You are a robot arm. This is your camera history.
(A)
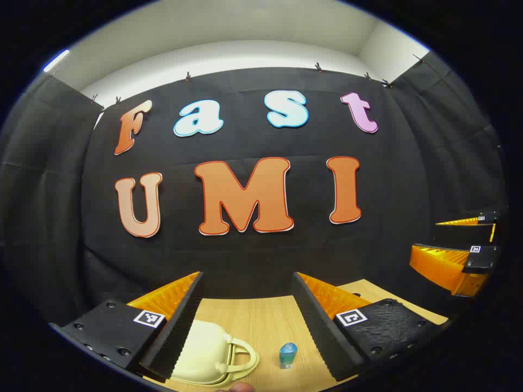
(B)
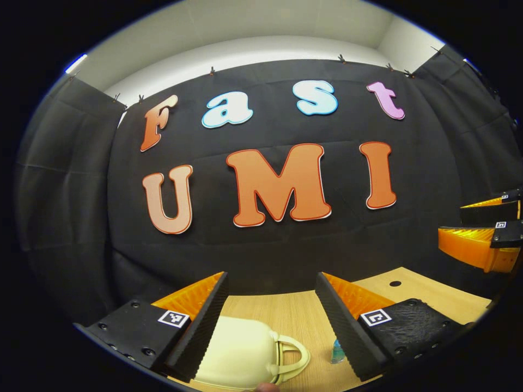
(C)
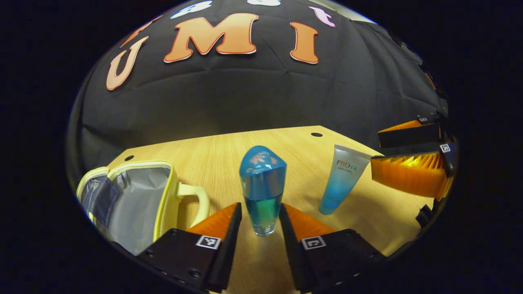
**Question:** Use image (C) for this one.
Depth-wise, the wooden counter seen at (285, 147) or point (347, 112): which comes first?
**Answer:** The wooden counter seen at (285, 147).

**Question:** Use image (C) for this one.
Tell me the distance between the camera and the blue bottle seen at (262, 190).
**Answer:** About 9.6 cm.

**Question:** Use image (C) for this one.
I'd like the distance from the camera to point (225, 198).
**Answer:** About 23.2 cm.

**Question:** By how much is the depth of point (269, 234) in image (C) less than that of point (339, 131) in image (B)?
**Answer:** 49.6 cm.

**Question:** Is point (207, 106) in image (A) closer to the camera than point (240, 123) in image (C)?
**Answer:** No.

